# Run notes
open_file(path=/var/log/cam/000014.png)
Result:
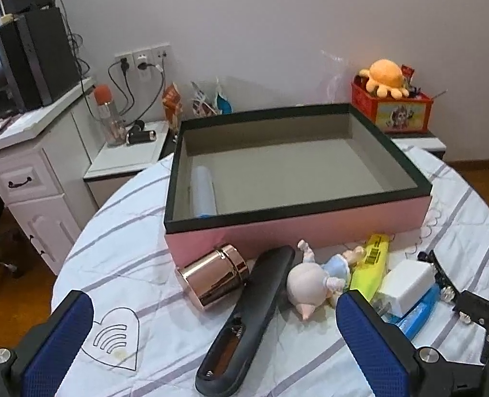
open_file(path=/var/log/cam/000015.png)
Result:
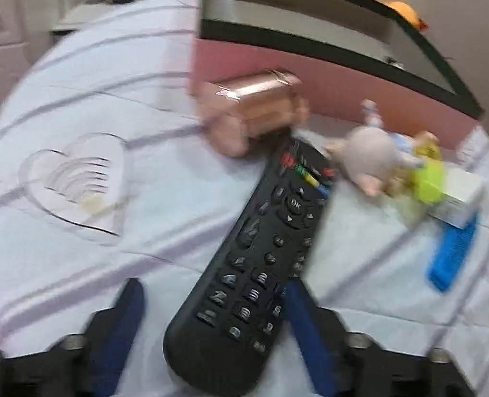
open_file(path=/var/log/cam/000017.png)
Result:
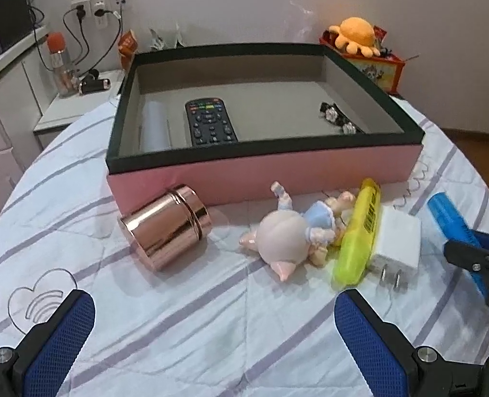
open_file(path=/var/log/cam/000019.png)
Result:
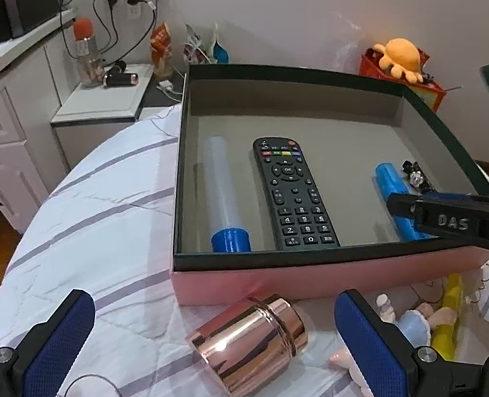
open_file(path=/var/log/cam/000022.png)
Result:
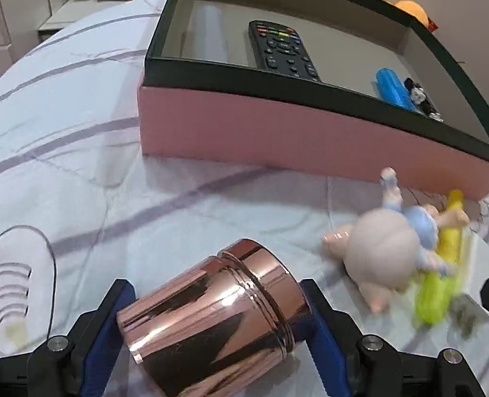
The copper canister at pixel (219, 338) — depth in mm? 72 mm
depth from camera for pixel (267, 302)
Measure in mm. 79 mm
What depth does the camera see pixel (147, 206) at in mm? 132 mm
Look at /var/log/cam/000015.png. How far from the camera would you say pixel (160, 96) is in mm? 188 mm
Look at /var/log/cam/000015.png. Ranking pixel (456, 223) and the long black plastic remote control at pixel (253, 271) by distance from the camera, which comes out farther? Pixel (456, 223)
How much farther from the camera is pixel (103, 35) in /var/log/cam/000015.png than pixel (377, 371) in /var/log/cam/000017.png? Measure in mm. 146 mm
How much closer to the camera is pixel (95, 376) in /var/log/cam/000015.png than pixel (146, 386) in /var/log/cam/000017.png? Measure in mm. 82 mm
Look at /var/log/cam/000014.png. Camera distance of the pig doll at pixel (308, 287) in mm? 229 mm
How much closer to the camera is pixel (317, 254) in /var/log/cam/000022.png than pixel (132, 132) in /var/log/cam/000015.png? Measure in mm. 23 mm
